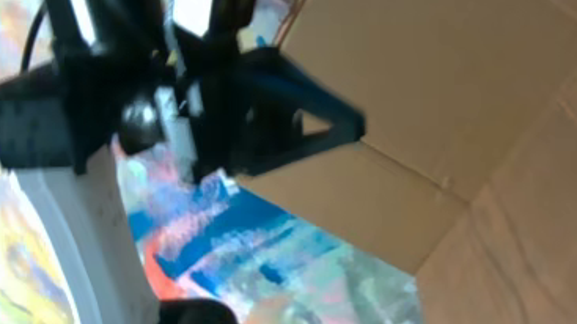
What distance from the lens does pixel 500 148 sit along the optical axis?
95.4 cm

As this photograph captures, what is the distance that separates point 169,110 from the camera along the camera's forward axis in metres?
0.304

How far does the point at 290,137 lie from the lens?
1.031 ft

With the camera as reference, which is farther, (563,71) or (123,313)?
(563,71)

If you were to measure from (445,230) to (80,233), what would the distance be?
2.625 feet

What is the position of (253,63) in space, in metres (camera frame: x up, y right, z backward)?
(0.058, -0.019, -0.314)

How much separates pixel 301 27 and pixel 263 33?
0.073 m

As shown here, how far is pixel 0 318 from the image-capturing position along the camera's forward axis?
1.292m

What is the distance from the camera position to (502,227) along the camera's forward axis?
0.839m

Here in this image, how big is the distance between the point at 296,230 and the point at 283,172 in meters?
0.146

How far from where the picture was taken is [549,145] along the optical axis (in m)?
0.823

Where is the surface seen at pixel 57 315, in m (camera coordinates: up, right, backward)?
(-0.372, -0.553, -1.270)

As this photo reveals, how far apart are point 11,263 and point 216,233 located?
1.612ft

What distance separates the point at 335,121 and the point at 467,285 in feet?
2.204

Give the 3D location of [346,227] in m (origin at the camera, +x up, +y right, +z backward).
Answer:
(-0.138, 0.124, -1.067)

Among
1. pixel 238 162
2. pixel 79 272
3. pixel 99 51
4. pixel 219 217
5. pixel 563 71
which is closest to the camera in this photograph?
pixel 238 162

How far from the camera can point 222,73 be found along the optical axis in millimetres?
301

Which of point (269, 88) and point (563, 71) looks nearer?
point (269, 88)

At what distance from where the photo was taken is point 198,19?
0.292m

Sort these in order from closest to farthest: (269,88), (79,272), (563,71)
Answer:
(269,88)
(79,272)
(563,71)

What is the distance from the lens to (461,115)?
3.090 feet

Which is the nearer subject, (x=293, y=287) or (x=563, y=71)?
(x=563, y=71)

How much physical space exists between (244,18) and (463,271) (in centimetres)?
72.7
